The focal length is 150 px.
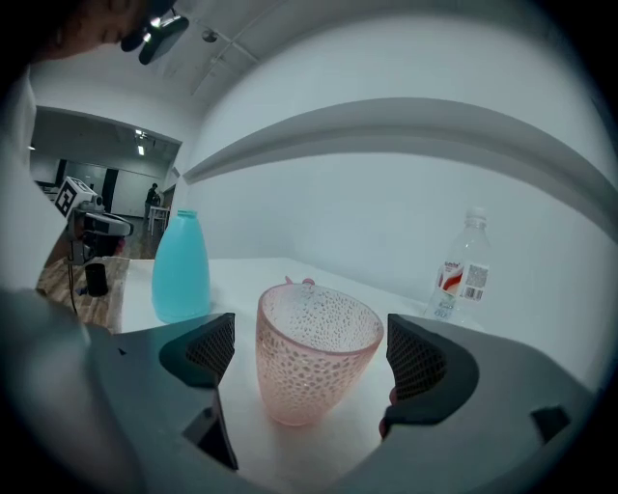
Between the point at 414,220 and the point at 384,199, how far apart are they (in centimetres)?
14.4

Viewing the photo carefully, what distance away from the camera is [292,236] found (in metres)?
0.784

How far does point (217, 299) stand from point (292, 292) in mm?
198

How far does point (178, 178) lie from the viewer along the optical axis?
219.7cm

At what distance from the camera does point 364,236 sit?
577 millimetres

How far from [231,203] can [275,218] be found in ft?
1.998

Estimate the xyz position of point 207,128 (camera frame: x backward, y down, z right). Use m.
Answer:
(-1.615, -1.796, -1.520)

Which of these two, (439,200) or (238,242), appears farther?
(238,242)

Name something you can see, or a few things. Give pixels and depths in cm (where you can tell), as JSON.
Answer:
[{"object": "cup", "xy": [314, 357]}, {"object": "teal container", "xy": [180, 270], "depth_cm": 13.7}]

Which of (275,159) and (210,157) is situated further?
(210,157)

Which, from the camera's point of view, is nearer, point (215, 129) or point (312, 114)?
point (312, 114)

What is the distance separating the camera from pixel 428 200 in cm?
44.4

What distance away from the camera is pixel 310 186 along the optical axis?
2.399 feet

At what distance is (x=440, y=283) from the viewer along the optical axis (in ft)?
0.539

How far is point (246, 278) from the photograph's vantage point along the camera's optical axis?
0.352 m

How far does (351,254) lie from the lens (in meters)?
0.603

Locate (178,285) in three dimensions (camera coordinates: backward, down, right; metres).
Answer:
(-0.135, 0.046, -0.150)

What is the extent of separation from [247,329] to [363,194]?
619 millimetres
